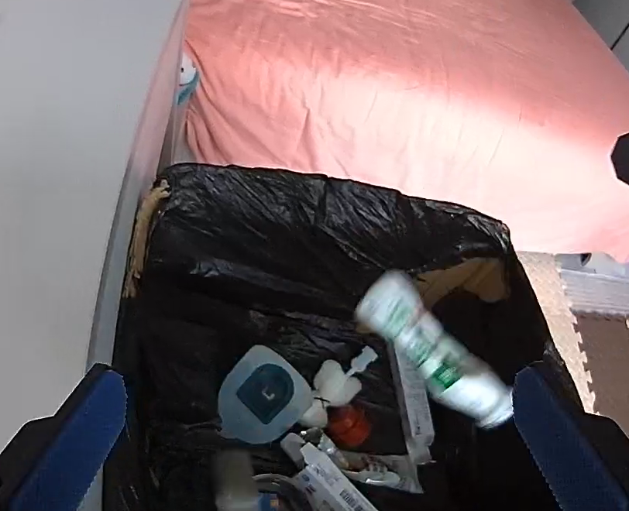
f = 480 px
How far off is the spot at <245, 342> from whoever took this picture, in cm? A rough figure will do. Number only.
47
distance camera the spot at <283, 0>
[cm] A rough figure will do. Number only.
92
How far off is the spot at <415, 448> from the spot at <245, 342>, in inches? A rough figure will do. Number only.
8
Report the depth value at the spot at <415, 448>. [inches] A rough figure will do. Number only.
18
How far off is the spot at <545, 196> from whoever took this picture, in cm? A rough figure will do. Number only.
110
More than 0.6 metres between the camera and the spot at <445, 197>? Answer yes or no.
Yes.
